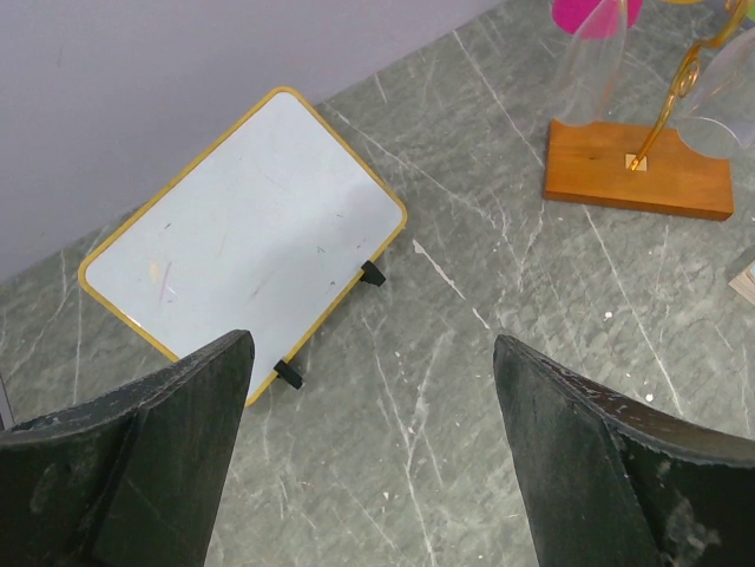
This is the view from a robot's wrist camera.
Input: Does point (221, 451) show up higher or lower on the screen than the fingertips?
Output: lower
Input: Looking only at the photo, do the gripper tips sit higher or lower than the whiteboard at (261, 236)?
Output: lower
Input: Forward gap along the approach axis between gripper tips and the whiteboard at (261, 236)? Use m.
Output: 0.273 m
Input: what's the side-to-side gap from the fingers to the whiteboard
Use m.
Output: 0.127 m to the left
